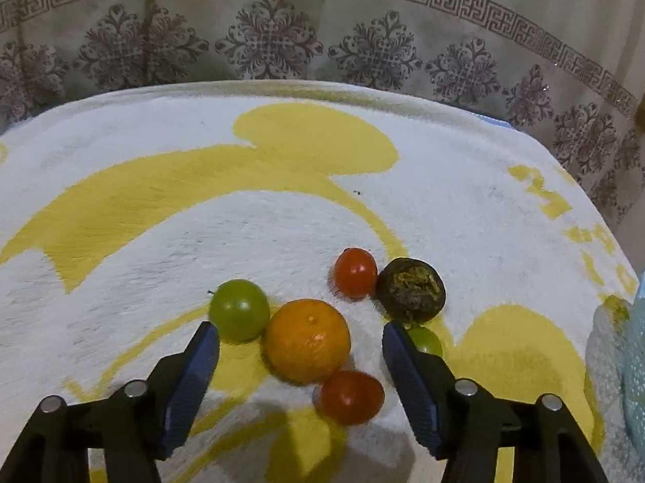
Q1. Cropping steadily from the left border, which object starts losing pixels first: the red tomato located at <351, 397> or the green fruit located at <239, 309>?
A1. the green fruit

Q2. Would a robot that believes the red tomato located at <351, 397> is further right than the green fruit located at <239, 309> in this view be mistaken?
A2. no

